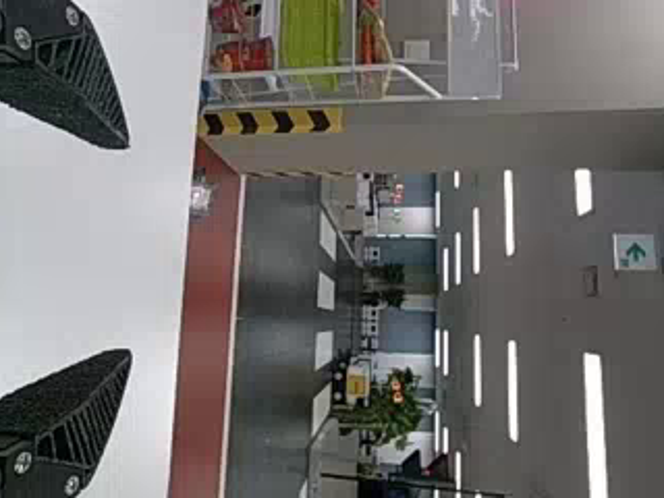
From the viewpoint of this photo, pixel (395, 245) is 11.4 m away.
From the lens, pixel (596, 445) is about 3.7 m away.
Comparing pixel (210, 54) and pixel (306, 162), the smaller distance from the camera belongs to pixel (210, 54).
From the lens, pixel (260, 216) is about 3.8 m away.
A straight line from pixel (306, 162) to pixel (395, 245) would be 8.7 m long.
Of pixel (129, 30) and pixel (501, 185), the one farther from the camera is pixel (501, 185).
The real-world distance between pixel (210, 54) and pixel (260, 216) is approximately 2.2 m.
